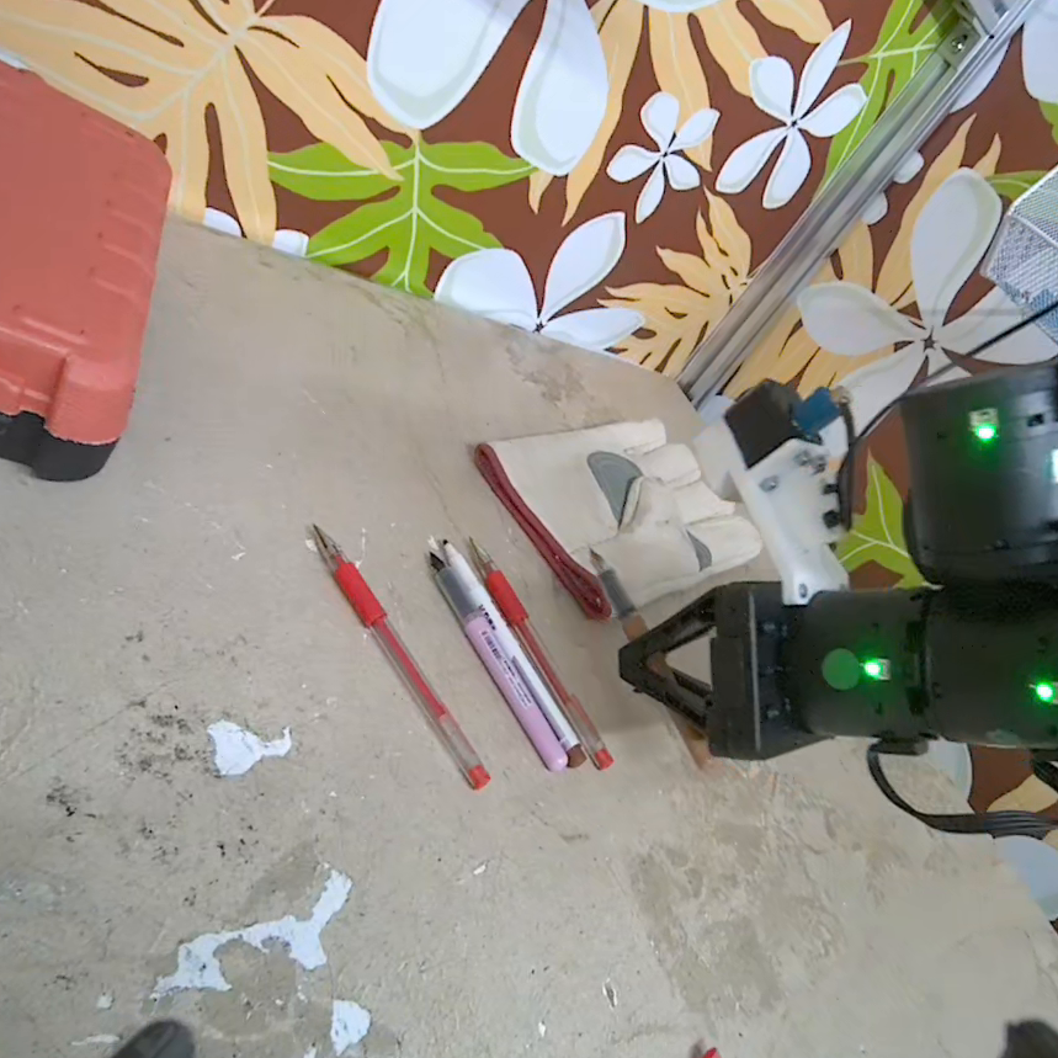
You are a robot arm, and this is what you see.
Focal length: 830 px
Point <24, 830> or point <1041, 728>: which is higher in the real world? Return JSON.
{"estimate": "point <1041, 728>"}
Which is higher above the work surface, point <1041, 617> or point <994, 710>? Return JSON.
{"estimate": "point <1041, 617>"}
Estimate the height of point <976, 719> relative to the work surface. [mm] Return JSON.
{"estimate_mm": 164}
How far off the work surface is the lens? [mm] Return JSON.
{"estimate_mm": 262}
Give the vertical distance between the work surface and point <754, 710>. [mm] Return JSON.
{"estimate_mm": 106}
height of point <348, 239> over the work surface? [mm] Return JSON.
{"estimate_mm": 0}
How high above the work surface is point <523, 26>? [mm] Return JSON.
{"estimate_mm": 169}
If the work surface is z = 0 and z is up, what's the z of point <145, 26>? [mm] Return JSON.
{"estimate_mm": 70}
